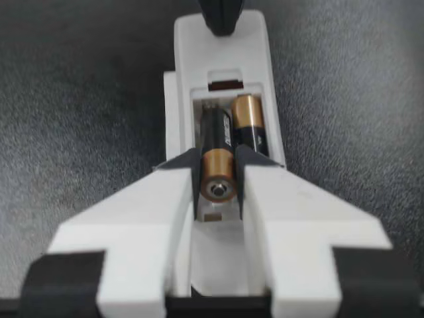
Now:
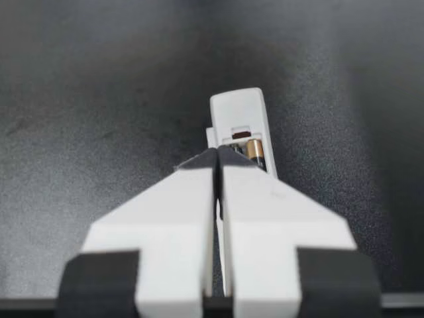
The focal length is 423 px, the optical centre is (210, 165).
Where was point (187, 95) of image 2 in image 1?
[136, 17]
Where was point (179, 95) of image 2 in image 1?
[124, 15]
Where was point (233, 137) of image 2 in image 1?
[210, 88]
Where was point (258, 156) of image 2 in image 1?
[253, 126]
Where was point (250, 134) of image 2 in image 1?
[241, 85]
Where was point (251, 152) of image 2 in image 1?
[242, 117]
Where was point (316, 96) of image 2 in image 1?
[350, 36]
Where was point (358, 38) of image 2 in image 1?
out of view
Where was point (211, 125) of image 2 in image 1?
[172, 68]
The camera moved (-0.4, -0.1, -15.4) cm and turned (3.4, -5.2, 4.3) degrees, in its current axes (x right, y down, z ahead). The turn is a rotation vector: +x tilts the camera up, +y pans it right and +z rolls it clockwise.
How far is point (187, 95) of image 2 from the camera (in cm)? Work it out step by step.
Match in image 1: (136, 17)
Lens distortion: small
Corrected for the turn = (136, 17) rotated by (-3.4, 5.2, -4.3) degrees = (166, 51)
Shift in y = 51 - 95 = -44 px
Pixels from centre = 51 - 165 = -114 px
Depth = (focal length × move down - pixels from centre × move ahead) / shift = (423 × (-0.1) - (-114) × (-15.4)) / (-44) = (-42.3 - 1755.6) / (-44) = -1797.9 / (-44) = 40.9 cm
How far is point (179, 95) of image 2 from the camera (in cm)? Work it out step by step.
Match in image 1: (124, 15)
Lens distortion: small
Corrected for the turn = (124, 15) rotated by (-3.4, 5.2, -4.3) degrees = (155, 50)
Shift in y = 50 - 95 = -45 px
Pixels from centre = 50 - 165 = -115 px
Depth = (focal length × move down - pixels from centre × move ahead) / shift = (423 × (-0.1) - (-115) × (-15.4)) / (-45) = (-42.3 - 1771) / (-45) = -1813.3 / (-45) = 40.3 cm
